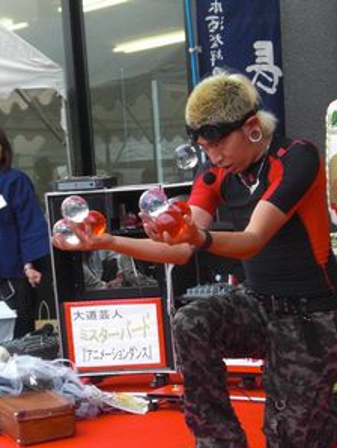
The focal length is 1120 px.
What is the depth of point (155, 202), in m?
2.832
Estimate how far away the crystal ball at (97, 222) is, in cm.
315.0
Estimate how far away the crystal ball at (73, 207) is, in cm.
312.0
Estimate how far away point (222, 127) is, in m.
2.953
